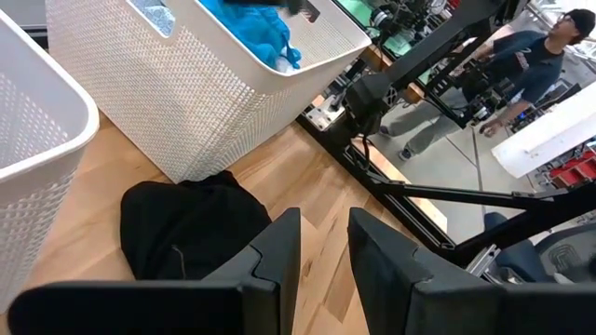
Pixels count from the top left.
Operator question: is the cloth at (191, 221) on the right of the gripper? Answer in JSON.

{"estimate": false}

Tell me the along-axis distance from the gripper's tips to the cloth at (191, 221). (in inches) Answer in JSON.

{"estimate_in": 7.8}

